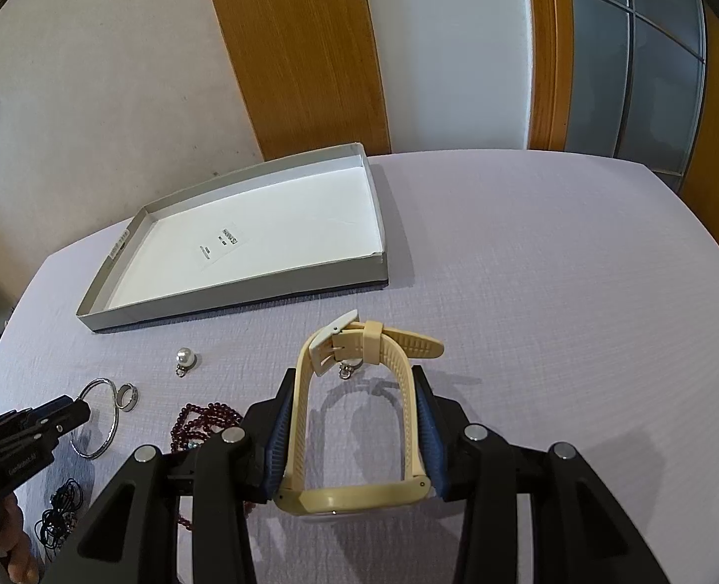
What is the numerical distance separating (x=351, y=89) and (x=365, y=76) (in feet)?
0.07

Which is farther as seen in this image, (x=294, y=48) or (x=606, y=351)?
(x=294, y=48)

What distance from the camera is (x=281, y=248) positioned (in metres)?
0.25

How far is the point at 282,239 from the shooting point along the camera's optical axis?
0.839ft

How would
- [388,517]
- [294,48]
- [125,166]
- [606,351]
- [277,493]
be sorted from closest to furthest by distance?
[277,493] < [388,517] < [606,351] < [294,48] < [125,166]

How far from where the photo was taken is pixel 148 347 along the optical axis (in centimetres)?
20.1

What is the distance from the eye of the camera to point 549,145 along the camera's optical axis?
1.096ft

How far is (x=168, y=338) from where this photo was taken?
20.3 centimetres

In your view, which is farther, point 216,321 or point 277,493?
point 216,321

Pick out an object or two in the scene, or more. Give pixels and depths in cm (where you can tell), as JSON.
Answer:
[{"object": "bangle", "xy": [111, 425]}, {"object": "cream wristwatch", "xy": [350, 499], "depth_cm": 6.6}, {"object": "tray", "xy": [236, 298], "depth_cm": 20.2}]

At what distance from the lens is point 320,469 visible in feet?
0.43

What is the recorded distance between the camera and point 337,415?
0.15 m

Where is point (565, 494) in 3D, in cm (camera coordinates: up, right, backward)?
(-4.6, 4.7, -4.7)

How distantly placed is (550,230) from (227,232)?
0.973 ft

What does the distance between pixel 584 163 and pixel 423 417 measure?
15.85 inches

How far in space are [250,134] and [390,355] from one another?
14.05 inches

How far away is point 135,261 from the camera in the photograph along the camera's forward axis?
0.941ft

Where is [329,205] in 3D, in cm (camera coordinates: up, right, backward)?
(8.2, -2.8, -28.1)
